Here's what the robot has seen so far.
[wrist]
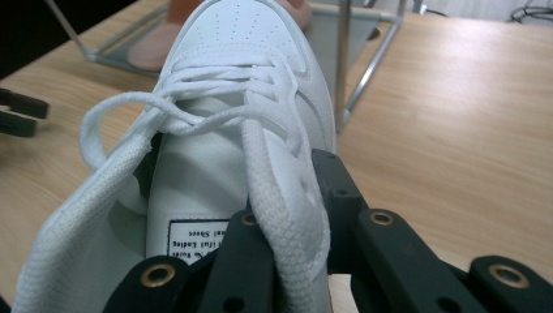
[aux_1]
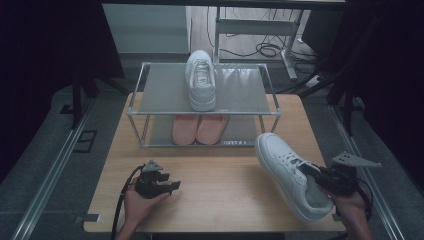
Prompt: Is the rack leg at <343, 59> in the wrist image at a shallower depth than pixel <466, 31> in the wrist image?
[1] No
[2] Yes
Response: 2

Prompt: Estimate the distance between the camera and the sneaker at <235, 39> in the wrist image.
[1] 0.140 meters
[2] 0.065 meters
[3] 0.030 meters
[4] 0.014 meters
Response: 1

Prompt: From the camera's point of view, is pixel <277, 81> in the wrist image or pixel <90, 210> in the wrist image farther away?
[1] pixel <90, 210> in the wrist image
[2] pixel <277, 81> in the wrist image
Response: 2

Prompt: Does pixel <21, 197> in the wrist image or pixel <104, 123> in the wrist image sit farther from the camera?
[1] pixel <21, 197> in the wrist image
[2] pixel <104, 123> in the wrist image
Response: 2

